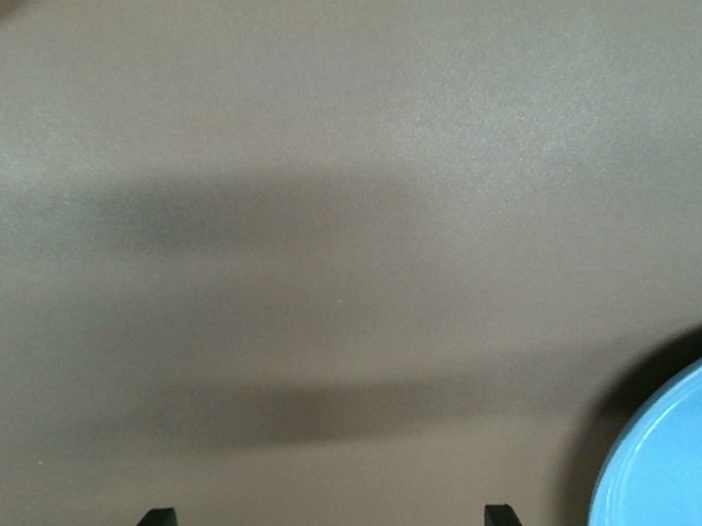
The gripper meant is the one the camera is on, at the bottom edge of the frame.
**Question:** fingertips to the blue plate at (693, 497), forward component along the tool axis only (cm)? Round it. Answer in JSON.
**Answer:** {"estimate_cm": 9}

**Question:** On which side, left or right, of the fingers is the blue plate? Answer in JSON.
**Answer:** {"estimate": "right"}

